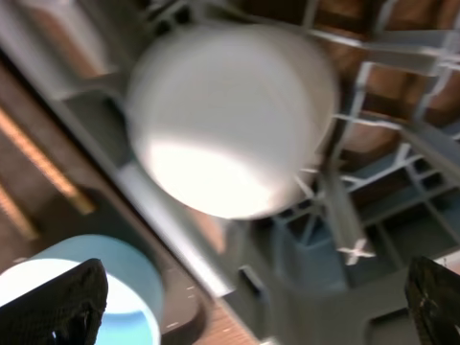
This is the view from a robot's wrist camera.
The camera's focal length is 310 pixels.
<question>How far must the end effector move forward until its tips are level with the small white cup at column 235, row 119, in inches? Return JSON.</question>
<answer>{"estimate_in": 0.9}</answer>
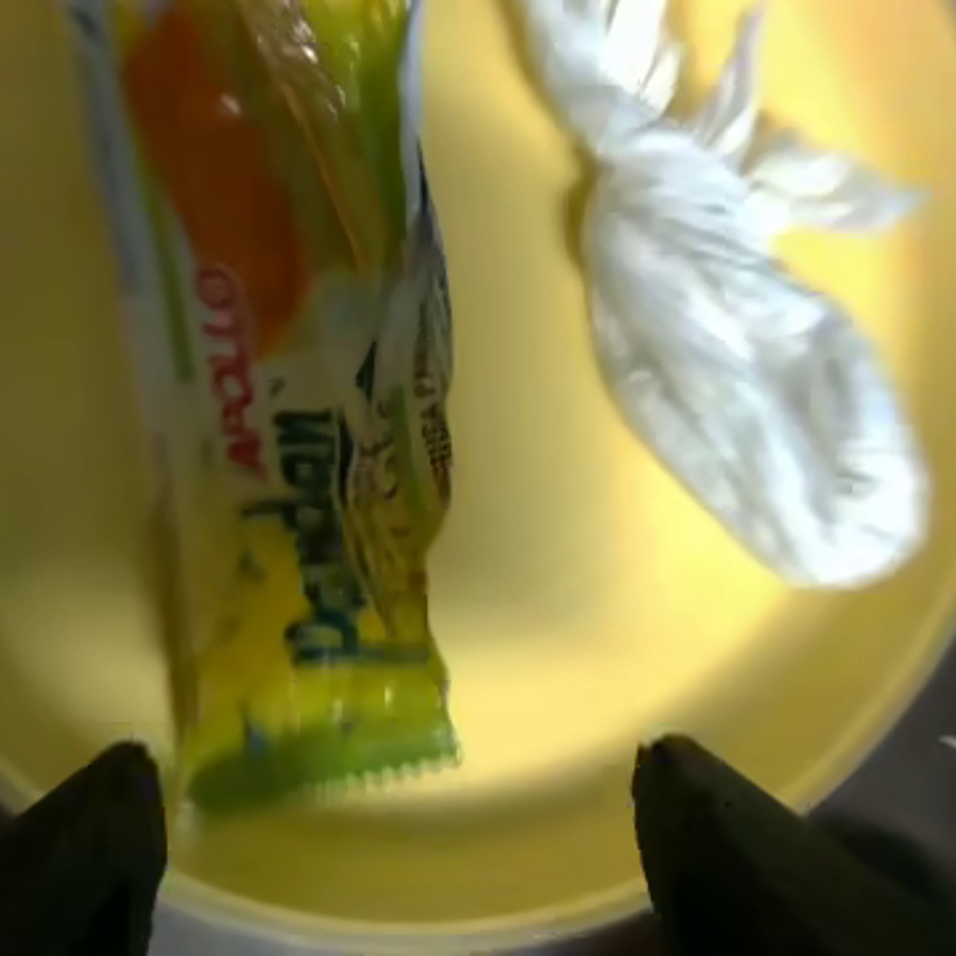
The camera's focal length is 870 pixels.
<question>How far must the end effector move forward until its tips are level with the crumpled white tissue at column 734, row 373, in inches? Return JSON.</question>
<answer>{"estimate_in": 2.0}</answer>
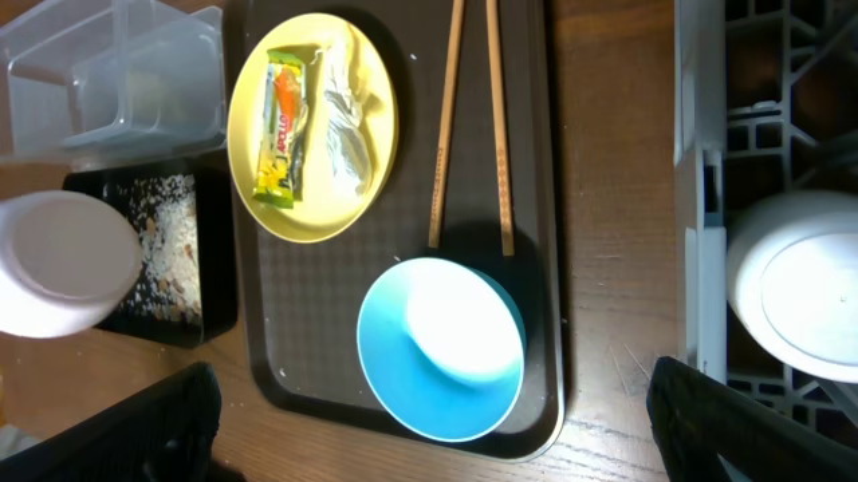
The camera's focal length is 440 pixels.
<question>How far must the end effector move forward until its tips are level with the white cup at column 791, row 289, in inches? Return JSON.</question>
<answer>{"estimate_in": 2.2}</answer>
